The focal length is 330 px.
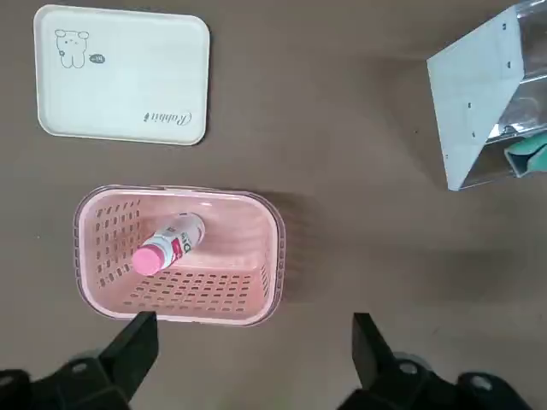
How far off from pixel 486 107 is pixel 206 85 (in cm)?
44.7

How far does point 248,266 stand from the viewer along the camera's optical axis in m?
0.644

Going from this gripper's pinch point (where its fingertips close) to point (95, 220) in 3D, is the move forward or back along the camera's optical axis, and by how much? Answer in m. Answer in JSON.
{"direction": "forward", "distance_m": 0.330}

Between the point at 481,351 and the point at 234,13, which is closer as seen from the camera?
the point at 234,13

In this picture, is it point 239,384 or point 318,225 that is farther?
point 239,384

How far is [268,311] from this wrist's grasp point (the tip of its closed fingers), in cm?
33.6

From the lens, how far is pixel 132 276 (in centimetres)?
57.9

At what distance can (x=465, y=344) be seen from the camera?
0.670 meters

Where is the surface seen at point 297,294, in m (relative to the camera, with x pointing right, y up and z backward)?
(0.044, -0.168, -0.658)

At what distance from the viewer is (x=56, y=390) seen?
0.090 m

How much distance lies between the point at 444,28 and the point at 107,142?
2.105ft

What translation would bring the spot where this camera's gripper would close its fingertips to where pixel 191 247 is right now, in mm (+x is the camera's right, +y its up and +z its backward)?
(-128, -11, -384)

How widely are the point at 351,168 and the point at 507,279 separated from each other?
15.04 inches

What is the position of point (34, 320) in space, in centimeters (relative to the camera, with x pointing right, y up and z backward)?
(-49.4, -22.9, -67.5)

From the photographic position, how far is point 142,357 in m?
0.124

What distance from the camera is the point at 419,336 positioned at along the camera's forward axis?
2.194 feet

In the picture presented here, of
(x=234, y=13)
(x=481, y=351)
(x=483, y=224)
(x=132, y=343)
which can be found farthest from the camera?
(x=481, y=351)

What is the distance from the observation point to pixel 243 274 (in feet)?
2.076

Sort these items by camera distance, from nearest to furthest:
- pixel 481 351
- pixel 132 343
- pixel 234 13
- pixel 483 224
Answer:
pixel 132 343, pixel 234 13, pixel 483 224, pixel 481 351

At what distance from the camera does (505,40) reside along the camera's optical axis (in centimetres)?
39.2

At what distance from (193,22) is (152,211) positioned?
1.137ft

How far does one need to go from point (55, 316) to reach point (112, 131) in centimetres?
39.8

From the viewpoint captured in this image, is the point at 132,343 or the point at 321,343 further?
the point at 321,343

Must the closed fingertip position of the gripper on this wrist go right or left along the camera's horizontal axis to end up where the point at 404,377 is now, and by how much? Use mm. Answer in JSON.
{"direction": "right", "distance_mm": 44}

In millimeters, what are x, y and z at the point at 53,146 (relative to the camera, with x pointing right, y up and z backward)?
(-417, 119, -618)

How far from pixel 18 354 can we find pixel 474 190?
97.4 centimetres

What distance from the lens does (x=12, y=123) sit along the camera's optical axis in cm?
61.2
